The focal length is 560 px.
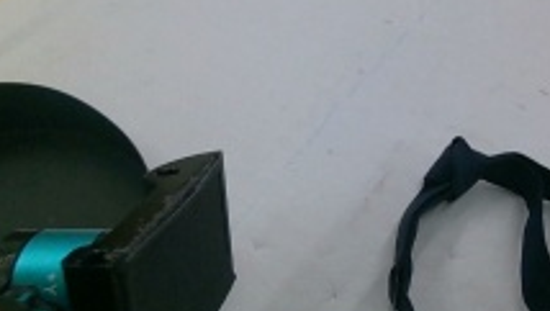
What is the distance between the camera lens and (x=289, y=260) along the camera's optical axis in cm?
22.0

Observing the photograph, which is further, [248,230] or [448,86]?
[448,86]

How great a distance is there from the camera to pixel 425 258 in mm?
211

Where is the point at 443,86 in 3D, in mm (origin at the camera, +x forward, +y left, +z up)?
(259, -81, 33)

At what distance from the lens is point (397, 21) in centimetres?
28.9

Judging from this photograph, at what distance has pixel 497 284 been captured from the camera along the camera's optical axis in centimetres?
20.0

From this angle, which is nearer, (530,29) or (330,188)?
(330,188)

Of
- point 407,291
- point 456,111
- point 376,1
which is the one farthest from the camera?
point 376,1

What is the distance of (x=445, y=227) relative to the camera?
0.217 m

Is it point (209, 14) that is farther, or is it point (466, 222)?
point (209, 14)

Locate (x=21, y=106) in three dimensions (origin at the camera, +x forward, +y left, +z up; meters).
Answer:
(0.260, 0.106, 0.021)

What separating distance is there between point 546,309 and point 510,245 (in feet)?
0.094

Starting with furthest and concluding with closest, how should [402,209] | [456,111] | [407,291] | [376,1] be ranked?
[376,1]
[456,111]
[402,209]
[407,291]

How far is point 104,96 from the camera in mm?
286

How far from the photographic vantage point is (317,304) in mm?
208

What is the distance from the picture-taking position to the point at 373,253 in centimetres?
21.6

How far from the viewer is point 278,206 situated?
235 mm

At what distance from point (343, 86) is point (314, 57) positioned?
24 mm

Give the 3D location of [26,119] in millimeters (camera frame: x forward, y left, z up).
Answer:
(267, 106, 16)

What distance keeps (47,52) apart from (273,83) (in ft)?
0.394

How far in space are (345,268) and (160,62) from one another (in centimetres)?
14.6

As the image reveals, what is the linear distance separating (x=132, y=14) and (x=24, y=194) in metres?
0.115

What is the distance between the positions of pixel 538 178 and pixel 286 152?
0.356 feet
